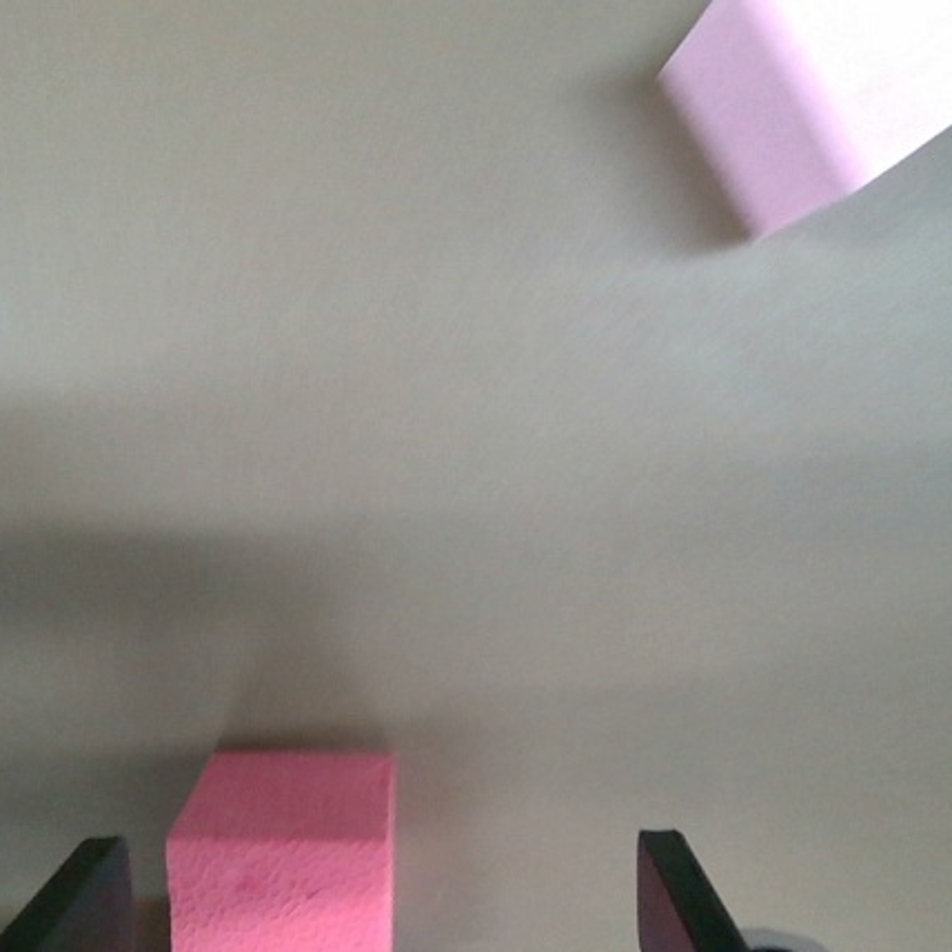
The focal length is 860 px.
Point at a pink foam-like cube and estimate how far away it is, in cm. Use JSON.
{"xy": [804, 98], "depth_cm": 21.1}
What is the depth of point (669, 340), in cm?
27.4
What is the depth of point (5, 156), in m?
0.257
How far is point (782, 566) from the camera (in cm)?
28.5
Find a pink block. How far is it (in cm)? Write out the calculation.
Position in the image: (282, 833)
Opposite edges: (171, 899), (391, 899)
Size in the image = 391 - 171 = 220 px
Actual size ~ 5.8 cm
Distance = focal length * actual size / size in the image = 860 * 5.8 / 220 = 22.7 cm
